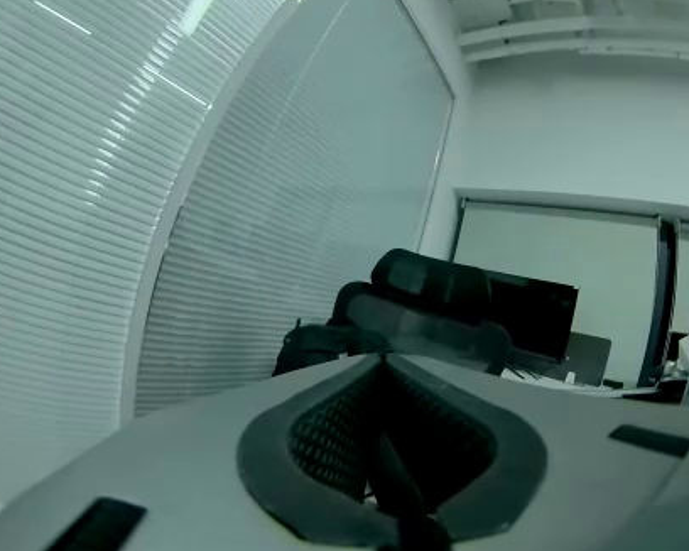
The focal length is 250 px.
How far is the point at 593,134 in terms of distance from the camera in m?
1.036

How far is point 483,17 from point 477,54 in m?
0.309

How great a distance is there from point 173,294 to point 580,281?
1943 millimetres

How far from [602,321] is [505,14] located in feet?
7.354

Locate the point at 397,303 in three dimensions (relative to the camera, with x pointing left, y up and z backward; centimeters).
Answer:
(-16.5, -9.0, -79.7)

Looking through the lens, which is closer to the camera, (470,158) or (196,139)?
(196,139)

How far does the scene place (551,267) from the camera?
130.5cm

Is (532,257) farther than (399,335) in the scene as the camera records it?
Yes

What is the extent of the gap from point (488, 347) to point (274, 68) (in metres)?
1.058

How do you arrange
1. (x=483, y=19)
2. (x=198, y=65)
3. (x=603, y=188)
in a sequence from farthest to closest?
(x=483, y=19), (x=603, y=188), (x=198, y=65)

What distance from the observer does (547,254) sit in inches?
52.22

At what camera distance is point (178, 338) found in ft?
2.157

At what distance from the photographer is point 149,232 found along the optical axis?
1.799 ft

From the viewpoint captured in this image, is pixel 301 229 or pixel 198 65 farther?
pixel 301 229

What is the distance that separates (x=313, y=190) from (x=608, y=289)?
173.0 centimetres

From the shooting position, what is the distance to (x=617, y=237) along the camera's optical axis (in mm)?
1043

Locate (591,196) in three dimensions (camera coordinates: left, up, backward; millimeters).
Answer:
(-1475, 420, -1062)

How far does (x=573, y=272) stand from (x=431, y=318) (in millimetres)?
1225

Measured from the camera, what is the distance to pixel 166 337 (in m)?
0.634

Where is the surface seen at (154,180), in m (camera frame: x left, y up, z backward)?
(0.461, 0.208, -0.521)

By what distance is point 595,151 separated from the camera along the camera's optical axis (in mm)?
1035

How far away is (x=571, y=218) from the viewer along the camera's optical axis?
1.240 m

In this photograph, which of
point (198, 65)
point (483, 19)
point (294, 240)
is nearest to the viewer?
point (198, 65)
